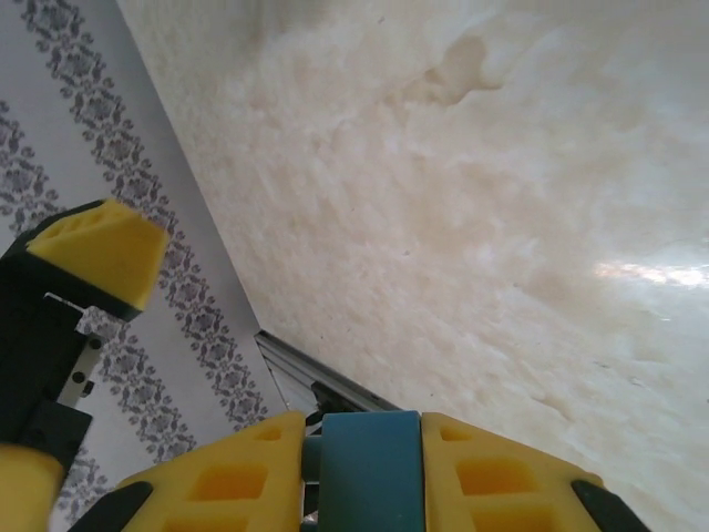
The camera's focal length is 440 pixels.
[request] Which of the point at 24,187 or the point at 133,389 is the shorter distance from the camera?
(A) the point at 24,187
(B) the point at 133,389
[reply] A
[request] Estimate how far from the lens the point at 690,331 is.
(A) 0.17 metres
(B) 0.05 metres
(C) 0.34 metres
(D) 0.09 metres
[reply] A
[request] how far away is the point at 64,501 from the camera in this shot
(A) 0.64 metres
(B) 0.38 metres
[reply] A
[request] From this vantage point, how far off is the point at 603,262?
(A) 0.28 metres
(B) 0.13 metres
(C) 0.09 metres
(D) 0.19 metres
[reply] D
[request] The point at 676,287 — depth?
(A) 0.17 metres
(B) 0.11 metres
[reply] A
